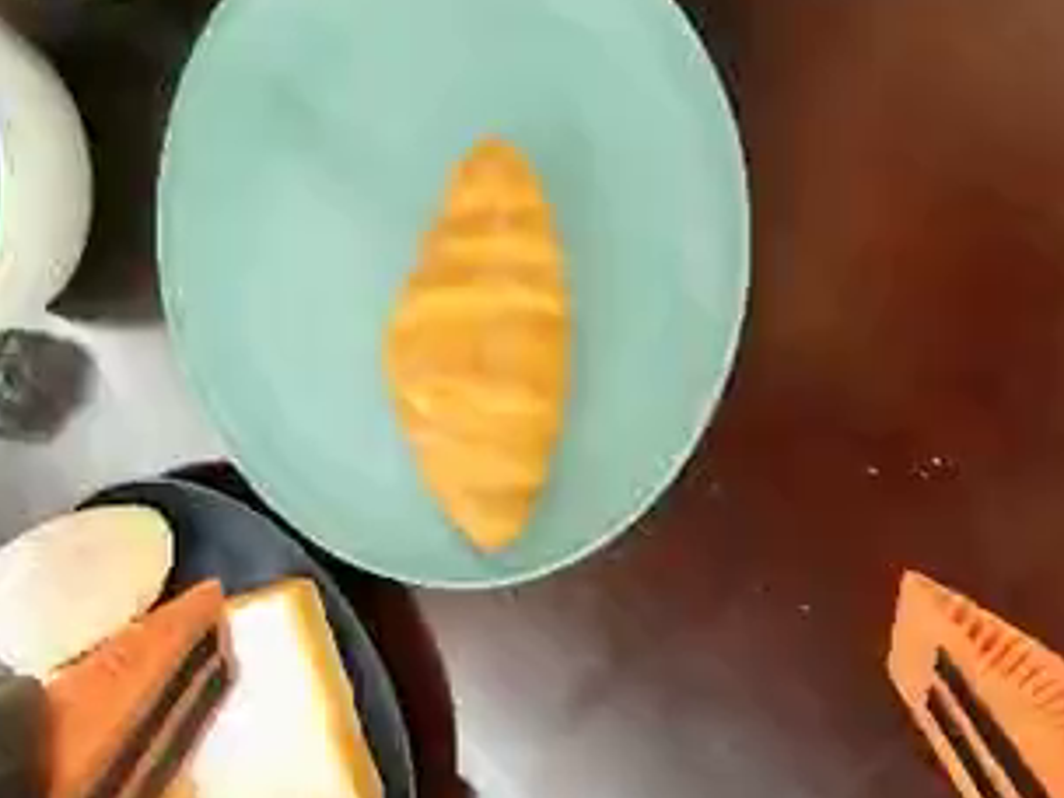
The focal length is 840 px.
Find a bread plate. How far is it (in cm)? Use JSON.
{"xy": [236, 547], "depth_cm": 38.6}
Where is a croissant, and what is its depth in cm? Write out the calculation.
Location: (477, 327)
Opposite edges: (465, 532), (490, 141)
Size in pixels = √((490 − 465)² + (532 − 141)²) = 392 px
True size ≈ 13.5 cm
Distance = focal length × true size / size in pixels = 840 × 13.5 / 392 = 28.9 cm
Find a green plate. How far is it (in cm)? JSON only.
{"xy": [432, 15], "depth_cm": 29.5}
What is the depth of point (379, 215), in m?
0.321
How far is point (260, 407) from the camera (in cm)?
35.3
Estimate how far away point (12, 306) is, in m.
0.358
